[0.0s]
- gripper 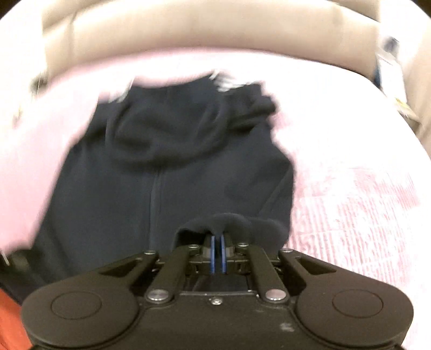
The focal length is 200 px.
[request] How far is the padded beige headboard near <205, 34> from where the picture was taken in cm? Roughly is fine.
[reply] Around 70 centimetres.
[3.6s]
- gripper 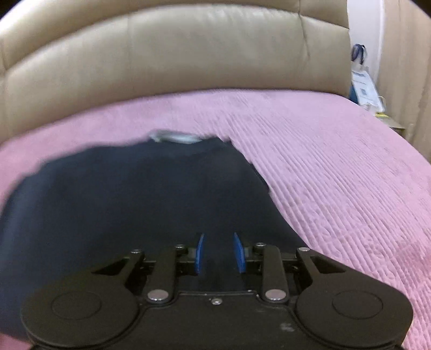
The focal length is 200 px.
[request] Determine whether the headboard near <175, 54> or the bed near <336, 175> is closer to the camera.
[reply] The bed.
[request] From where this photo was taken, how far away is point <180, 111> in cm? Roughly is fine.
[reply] Around 54 centimetres.
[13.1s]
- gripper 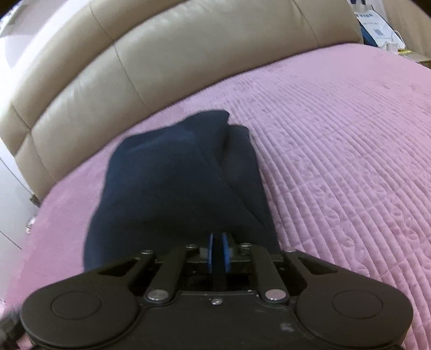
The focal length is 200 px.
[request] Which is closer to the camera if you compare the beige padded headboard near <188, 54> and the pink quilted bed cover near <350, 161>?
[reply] The pink quilted bed cover.
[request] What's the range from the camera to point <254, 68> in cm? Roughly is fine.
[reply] Around 67 centimetres.
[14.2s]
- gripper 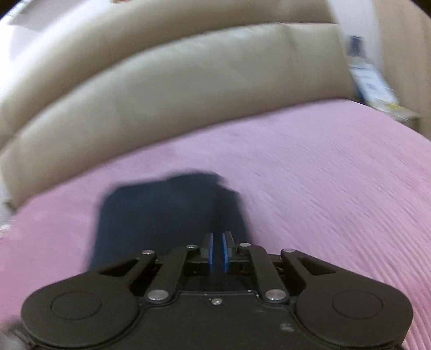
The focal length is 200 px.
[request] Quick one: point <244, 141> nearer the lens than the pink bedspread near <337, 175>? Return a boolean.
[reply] False
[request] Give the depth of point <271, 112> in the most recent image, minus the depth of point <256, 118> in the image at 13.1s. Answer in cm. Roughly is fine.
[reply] 43 centimetres.
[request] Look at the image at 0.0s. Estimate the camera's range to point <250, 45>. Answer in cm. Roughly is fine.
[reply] Around 73 centimetres.
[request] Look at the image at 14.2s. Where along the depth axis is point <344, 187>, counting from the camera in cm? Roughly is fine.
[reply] Around 37 centimetres.
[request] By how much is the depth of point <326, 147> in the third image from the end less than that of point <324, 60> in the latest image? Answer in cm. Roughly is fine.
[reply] 31 centimetres.
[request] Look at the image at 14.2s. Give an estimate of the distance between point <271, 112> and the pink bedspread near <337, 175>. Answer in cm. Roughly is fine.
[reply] Around 49 centimetres.
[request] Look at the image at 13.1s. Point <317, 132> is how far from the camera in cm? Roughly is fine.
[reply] Around 27 centimetres.
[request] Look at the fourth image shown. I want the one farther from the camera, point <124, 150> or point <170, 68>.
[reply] Point <124, 150>.
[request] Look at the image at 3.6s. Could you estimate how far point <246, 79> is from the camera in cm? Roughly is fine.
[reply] Around 66 centimetres.
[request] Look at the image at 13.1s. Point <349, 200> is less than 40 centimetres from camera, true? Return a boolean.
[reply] True
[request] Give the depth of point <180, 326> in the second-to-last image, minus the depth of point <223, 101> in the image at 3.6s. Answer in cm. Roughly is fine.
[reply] -55 centimetres.
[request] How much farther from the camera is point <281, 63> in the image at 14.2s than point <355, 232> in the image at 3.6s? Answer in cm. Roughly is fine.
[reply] 48 centimetres.
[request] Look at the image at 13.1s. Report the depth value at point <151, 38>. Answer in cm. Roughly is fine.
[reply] Around 58 centimetres.
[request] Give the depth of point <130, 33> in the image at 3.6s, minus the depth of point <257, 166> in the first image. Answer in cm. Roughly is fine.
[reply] 14 centimetres.
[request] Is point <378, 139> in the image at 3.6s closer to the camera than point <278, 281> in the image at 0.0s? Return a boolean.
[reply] False
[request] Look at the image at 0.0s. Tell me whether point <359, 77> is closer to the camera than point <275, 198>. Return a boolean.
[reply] False
